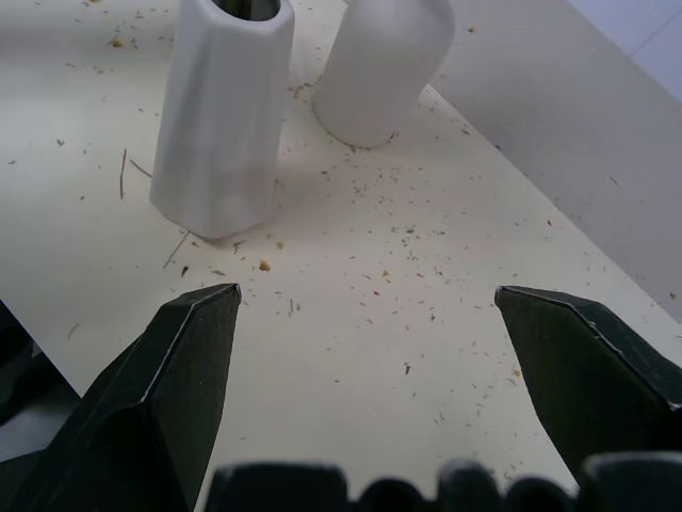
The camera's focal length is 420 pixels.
distance camera the rounded white vase at (x=379, y=64)
Report lengths in cm. about 28.6 centimeters
I'm checking: pixel (x=312, y=354) further than 10 centimeters from the camera? yes
the depth at pixel (x=353, y=134) in cm? about 34.3 centimeters
Please report how much more distance separates the camera from pixel (x=639, y=25) than from pixel (x=375, y=277). Report lengths in cm. about 27.5 centimeters
